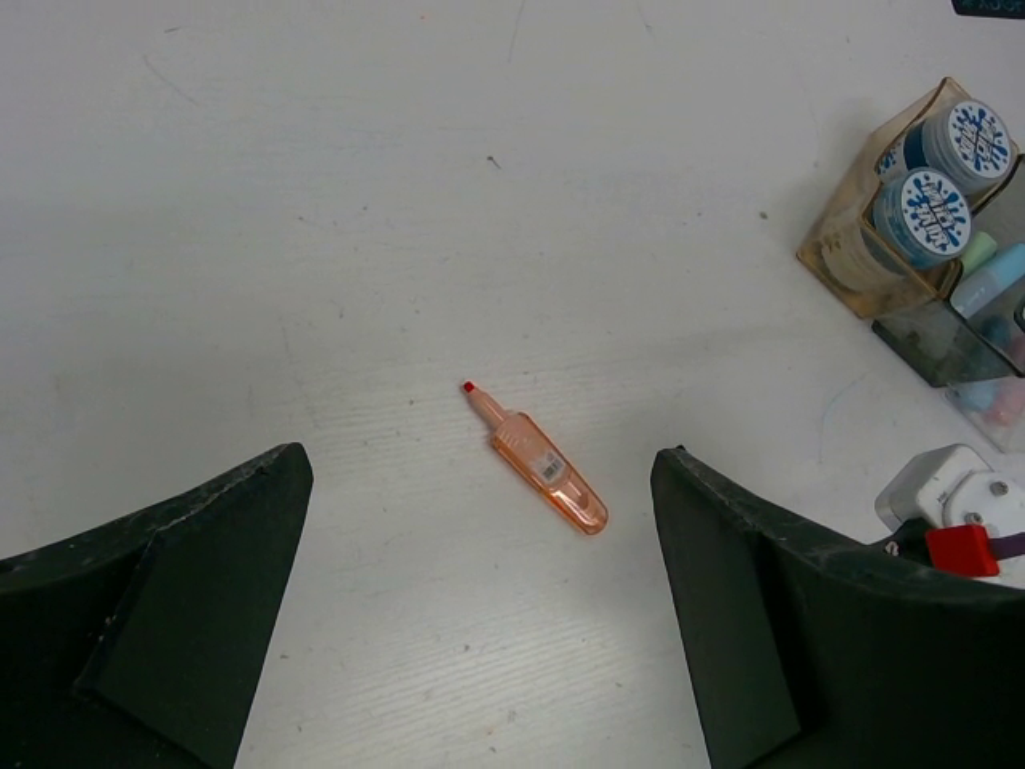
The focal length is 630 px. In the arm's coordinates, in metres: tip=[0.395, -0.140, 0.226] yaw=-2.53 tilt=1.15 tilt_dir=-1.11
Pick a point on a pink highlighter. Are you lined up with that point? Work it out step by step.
Pink highlighter: at (524, 447)
Spot straight below the gripper: (371, 508)
Offset right in the picture ≈ 0.082 m
Offset up in the picture ≈ 0.034 m
Picture right, in the arm's axes = (cos(yaw), sin(yaw)) = (cos(-2.53), sin(-2.53)) = (-0.819, -0.574)
Picture up, in the arm's axes = (-sin(yaw), cos(yaw)) = (0.574, -0.819)
Move = offset right × picture right + offset up × picture up = 0.082 × (-0.819, -0.574) + 0.034 × (0.574, -0.819) = (-0.048, -0.075) m
Target = tip + move = (0.395, -0.140) + (-0.048, -0.075) = (0.347, -0.215) m
Length of the move = √((-0.048)² + (-0.075)²) = 0.089 m
Lined up (within 0.02 m)? 0.089 ≥ 0.02, so no
